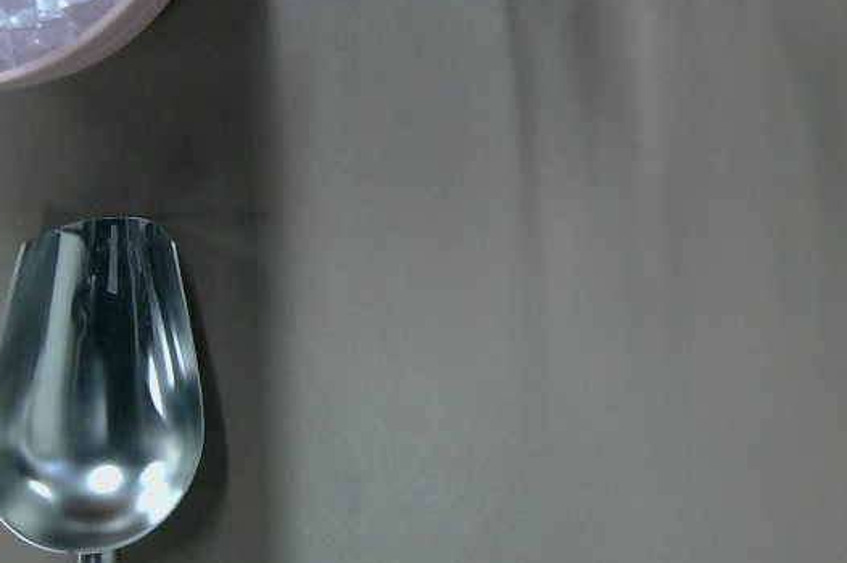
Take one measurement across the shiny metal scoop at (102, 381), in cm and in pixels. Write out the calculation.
True size ≈ 14.8 cm
Edges: (67, 550), (137, 220)
Size in the image = √((137 − 67)² + (550 − 220)²) = 337 px
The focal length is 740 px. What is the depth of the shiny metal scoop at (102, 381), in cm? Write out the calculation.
Depth = focal length × true size ÷ size in the image = 740 × 14.8 ÷ 337 = 32.5 cm
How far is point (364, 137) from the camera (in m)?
0.36
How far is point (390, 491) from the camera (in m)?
0.37
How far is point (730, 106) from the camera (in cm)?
37.3
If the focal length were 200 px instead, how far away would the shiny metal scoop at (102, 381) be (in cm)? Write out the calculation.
Depth = focal length × true size ÷ size in the image = 200 × 14.8 ÷ 337 = 8.8 cm
